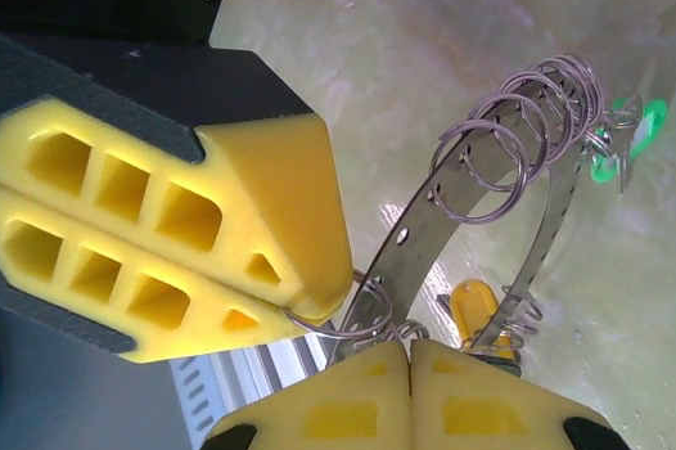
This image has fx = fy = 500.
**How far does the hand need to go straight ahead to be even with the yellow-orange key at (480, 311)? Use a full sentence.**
Along the tool axis, the yellow-orange key at (480, 311) sits beyond the tool tip by 128 mm.

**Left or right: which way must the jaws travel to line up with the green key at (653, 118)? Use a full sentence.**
The lateral correction needed for the green key at (653, 118) is to the right.

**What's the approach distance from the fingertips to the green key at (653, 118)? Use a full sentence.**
Depth-wise, along the approach, the green key at (653, 118) lies in front of the fingers by 147 mm.

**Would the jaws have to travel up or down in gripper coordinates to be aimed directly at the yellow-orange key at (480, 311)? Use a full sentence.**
To aim directly at the yellow-orange key at (480, 311), the end effector must shift, in its own frame, down.

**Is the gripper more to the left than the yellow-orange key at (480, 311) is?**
yes

